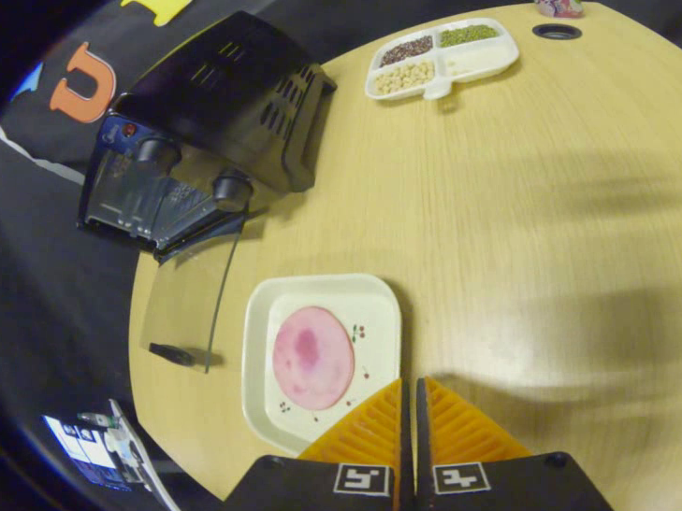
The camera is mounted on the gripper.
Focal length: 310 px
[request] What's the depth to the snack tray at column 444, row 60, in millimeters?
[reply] The depth is 223 mm.
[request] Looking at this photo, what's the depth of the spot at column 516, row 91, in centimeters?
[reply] Approximately 17.8 cm.
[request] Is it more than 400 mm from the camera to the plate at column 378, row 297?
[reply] nope
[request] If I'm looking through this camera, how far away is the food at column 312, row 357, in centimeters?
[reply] Around 20.2 cm.
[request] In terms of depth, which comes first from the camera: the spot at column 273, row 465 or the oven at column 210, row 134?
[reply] That's the spot at column 273, row 465.
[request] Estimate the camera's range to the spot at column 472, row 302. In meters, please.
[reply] 0.156 m or so.
